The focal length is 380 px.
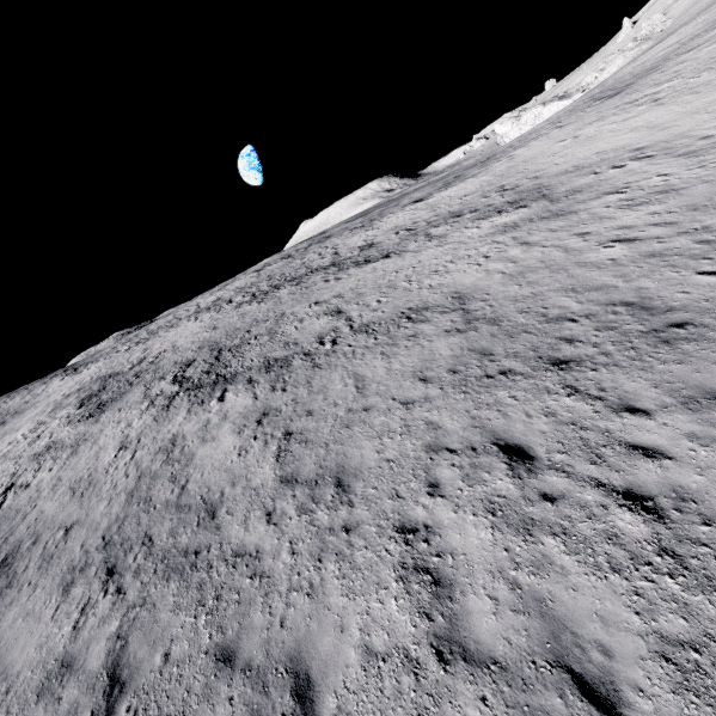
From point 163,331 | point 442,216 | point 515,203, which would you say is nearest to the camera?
point 515,203

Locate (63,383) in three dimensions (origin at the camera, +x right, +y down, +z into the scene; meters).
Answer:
(-43.40, 3.70, 56.84)

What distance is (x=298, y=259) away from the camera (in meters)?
50.2

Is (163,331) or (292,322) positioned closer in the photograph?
(292,322)

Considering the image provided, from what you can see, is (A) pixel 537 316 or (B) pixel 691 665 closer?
(B) pixel 691 665

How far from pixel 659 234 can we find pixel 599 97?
34.1 m

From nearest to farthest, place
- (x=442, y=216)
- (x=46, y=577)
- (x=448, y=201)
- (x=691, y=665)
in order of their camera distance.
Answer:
1. (x=691, y=665)
2. (x=46, y=577)
3. (x=442, y=216)
4. (x=448, y=201)

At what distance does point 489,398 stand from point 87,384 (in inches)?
1772

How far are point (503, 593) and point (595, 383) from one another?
5.33 m

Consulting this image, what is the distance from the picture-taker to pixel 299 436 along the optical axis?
12.1 metres

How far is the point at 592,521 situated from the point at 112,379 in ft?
123

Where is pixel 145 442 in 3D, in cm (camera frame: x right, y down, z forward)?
(-926, 370, 1672)

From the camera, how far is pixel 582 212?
17061 mm

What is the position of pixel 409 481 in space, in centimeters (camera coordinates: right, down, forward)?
(118, 282, 874)

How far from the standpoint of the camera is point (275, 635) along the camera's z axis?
6974mm

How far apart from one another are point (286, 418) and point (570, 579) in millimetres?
9574

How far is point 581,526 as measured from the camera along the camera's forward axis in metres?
6.42

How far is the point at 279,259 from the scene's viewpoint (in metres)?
66.8

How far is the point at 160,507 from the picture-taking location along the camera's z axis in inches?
468

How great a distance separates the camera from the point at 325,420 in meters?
12.3

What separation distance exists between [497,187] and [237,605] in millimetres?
29768

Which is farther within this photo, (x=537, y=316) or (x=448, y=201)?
(x=448, y=201)

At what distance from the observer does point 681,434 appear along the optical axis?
703 cm
